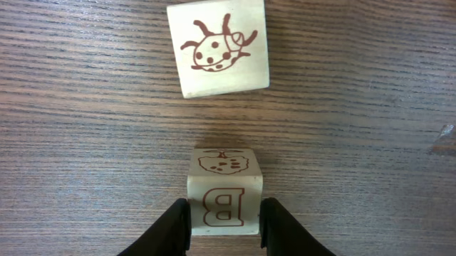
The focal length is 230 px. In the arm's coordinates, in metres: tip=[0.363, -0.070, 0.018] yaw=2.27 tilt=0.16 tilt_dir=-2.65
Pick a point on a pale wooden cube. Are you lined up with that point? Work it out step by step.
Pale wooden cube: at (225, 176)
Going straight down, the gripper lands at: (226, 208)
Gap right in the picture ≈ 0.000 m
Gap up in the picture ≈ 0.013 m
Picture right, in the arm's axes = (cos(yaw), sin(yaw)) = (cos(2.27), sin(2.27)) = (-0.644, 0.765)
Picture up, in the arm's axes = (-sin(yaw), cos(yaw)) = (-0.765, -0.644)
Move = gap right × picture right + gap up × picture up = 0.000 × (-0.644, 0.765) + 0.013 × (-0.765, -0.644) = (-0.010, -0.008) m
Goal = tip + move = (0.363, -0.070) + (-0.010, -0.008) = (0.353, -0.078) m
Distance to move = √((-0.010)² + (-0.008)²) = 0.013 m
Lined up (within 0.02 m)? 0.013 < 0.02, so yes
